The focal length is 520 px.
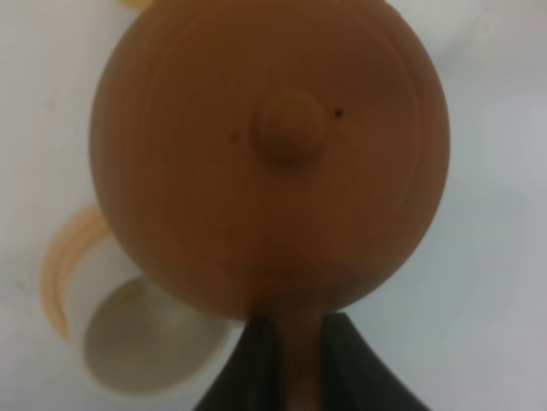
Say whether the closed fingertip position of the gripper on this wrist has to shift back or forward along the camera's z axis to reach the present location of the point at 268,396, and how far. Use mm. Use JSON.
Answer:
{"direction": "back", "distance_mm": 30}

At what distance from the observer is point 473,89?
28.0 centimetres

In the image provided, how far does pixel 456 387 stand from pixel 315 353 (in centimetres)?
28.7

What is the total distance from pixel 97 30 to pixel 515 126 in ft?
0.761

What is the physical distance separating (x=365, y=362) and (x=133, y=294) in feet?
0.467

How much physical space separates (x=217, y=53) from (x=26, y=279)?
0.131 meters

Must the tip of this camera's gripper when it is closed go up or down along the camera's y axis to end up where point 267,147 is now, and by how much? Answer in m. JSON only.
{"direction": "up", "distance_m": 0.045}

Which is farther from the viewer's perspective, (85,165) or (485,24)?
(485,24)

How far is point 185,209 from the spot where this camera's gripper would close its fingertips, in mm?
40

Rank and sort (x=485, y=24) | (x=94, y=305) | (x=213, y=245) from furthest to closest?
(x=485, y=24)
(x=94, y=305)
(x=213, y=245)

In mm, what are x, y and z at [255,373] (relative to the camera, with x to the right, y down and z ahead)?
(-3, 29, 90)

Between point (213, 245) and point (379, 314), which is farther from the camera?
point (379, 314)

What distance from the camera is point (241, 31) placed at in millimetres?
135

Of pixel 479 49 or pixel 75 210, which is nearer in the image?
pixel 75 210

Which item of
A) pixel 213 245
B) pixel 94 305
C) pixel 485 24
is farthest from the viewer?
pixel 485 24

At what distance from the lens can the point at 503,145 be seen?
303mm

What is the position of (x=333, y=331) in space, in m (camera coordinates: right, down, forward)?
(0.012, 0.025, 0.104)

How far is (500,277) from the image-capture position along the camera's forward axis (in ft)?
1.112

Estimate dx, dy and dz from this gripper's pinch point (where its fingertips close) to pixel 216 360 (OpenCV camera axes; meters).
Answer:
(-0.026, 0.032, 0.089)

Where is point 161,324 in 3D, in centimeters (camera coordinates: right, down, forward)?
(-4.8, 5.1, 22.3)

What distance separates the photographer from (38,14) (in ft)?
0.606

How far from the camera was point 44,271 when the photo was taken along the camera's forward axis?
20.7 centimetres

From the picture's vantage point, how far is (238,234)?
0.132 m

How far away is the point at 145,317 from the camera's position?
221 millimetres

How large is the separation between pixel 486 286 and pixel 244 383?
0.935 ft

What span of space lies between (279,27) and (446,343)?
26.2 cm

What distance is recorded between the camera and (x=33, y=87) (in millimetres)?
190
